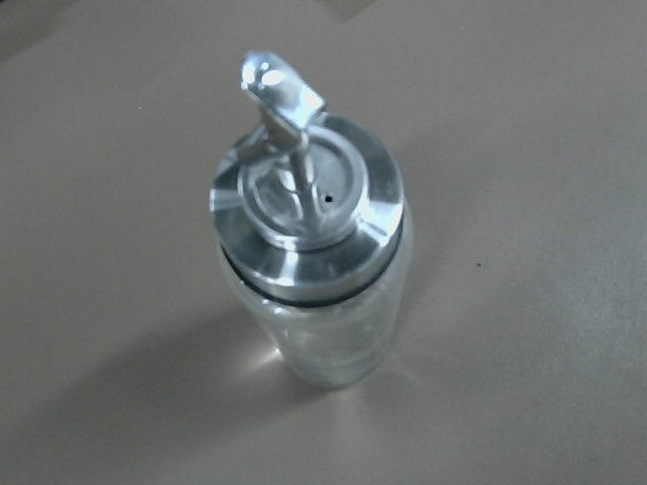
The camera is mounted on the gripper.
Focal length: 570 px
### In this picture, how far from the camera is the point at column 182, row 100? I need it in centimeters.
about 35.4 centimeters

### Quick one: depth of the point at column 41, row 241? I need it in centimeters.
about 32.8 centimeters

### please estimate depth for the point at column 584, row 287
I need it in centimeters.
about 29.9 centimeters

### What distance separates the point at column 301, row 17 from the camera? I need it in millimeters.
about 369 millimeters

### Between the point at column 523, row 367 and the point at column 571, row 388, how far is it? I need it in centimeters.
about 2.5 centimeters

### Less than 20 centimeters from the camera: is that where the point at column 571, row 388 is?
no

